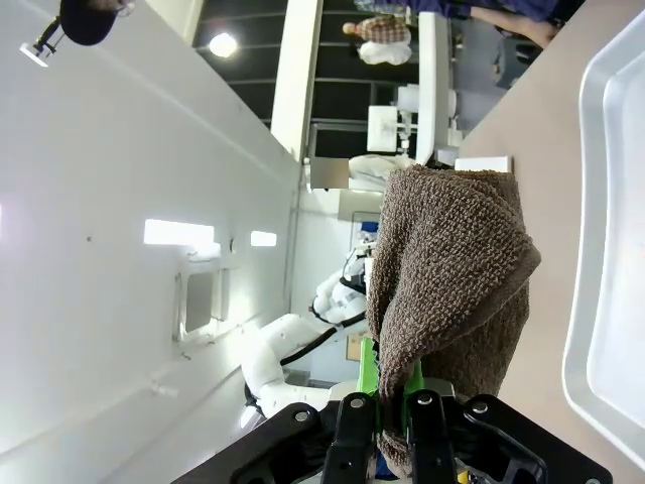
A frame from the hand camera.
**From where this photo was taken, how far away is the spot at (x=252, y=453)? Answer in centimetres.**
~8.2 cm

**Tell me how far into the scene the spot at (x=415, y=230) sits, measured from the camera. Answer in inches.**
~4.6 in

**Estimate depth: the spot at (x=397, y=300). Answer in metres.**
~0.118 m

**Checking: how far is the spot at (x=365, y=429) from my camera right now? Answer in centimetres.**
~8.7 cm

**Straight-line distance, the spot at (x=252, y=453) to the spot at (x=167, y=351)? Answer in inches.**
~115.3 in

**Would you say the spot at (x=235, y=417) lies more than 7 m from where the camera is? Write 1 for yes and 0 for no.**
0

